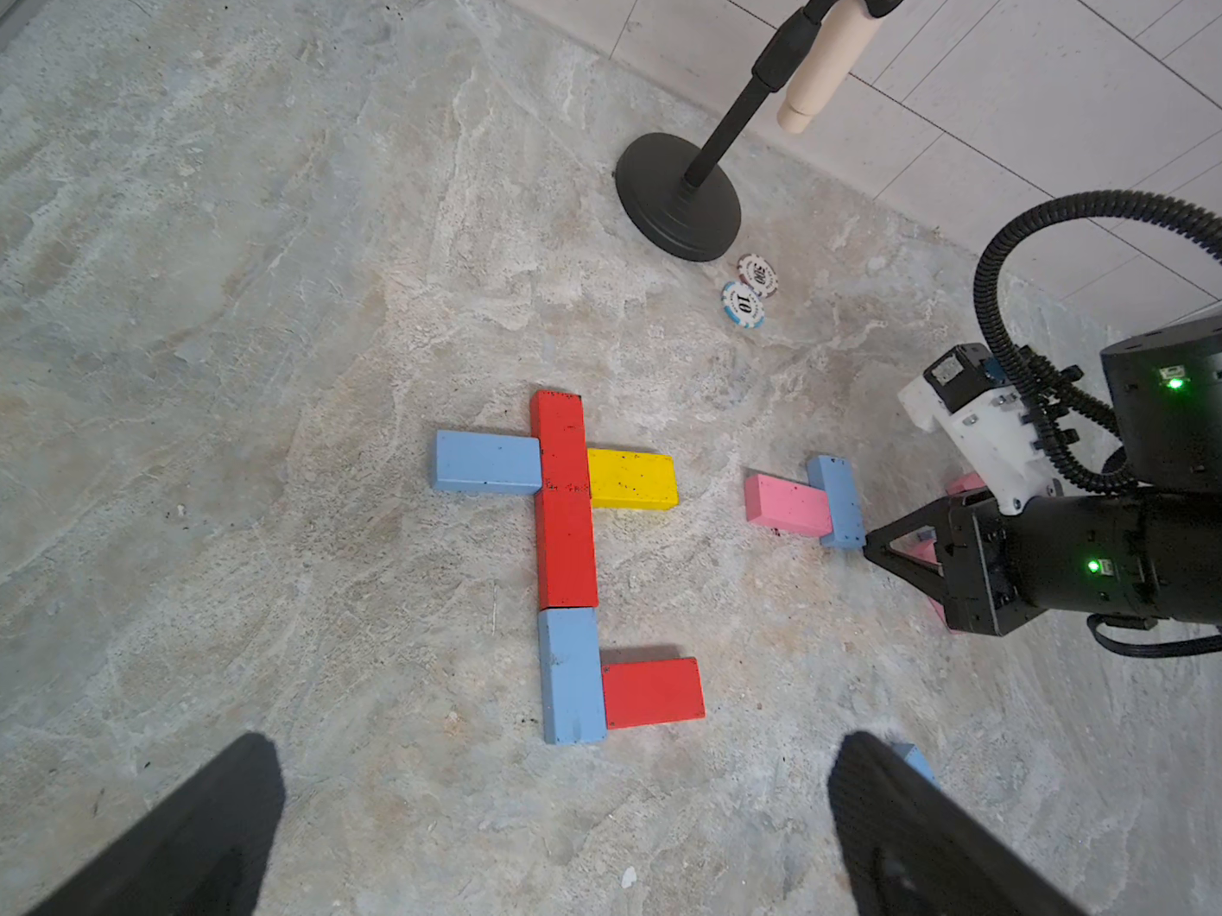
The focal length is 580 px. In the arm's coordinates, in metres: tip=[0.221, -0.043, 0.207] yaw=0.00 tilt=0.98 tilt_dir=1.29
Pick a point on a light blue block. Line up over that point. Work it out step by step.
Light blue block: at (567, 626)
Where the gripper would land: (389, 734)
Error right in the image ≈ 0.083 m
Error up in the image ≈ 0.047 m
Image right, in the arm's axes = (cos(yaw), sin(yaw)) = (cos(0.00), sin(0.00)) = (1.000, 0.000)
Image up, in the arm's axes = (-sin(yaw), cos(yaw)) = (0.000, 1.000)
Move = error right × image right + error up × image up = 0.083 × (1.000, 0.000) + 0.047 × (0.000, 1.000) = (0.083, 0.047) m
Target = tip + move = (0.221, -0.043) + (0.083, 0.047) = (0.304, 0.004) m
Distance to move = √(0.083² + 0.047²) = 0.095 m
Lined up to begin with (within 0.02 m)? 0.095 ≥ 0.02, so no
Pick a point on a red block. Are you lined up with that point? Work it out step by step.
Red block: at (654, 691)
Where the gripper would land: (389, 734)
Error right in the image ≈ 0.133 m
Error up in the image ≈ 0.018 m
Image right, in the arm's axes = (cos(yaw), sin(yaw)) = (cos(0.00), sin(0.00)) = (1.000, 0.000)
Image up, in the arm's axes = (-sin(yaw), cos(yaw)) = (0.000, 1.000)
Move = error right × image right + error up × image up = 0.133 × (1.000, 0.000) + 0.018 × (0.000, 1.000) = (0.133, 0.018) m
Target = tip + move = (0.221, -0.043) + (0.133, 0.018) = (0.354, -0.025) m
Distance to move = √(0.133² + 0.018²) = 0.134 m
Lined up (within 0.02 m)? 0.134 ≥ 0.02, so no
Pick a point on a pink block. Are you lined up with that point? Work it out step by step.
Pink block: at (792, 508)
Where the gripper would land: (389, 734)
Error right in the image ≈ 0.246 m
Error up in the image ≈ 0.125 m
Image right, in the arm's axes = (cos(yaw), sin(yaw)) = (cos(0.00), sin(0.00)) = (1.000, 0.000)
Image up, in the arm's axes = (-sin(yaw), cos(yaw)) = (0.000, 1.000)
Move = error right × image right + error up × image up = 0.246 × (1.000, 0.000) + 0.125 × (0.000, 1.000) = (0.246, 0.125) m
Target = tip + move = (0.221, -0.043) + (0.246, 0.125) = (0.467, 0.082) m
Distance to move = √(0.246² + 0.125²) = 0.276 m
Lined up (within 0.02 m)? 0.276 ≥ 0.02, so no
